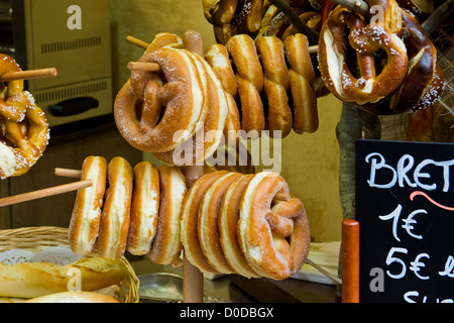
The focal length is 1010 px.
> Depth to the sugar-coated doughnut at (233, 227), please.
1.30 m
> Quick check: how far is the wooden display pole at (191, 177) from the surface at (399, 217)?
0.33 m
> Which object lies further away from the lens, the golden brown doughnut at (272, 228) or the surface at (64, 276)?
the surface at (64, 276)
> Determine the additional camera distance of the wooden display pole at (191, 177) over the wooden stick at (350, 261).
0.20 m
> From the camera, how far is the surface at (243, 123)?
1.42 m
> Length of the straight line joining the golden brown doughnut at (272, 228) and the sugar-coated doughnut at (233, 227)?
0.05 m
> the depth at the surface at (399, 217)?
1.20 m
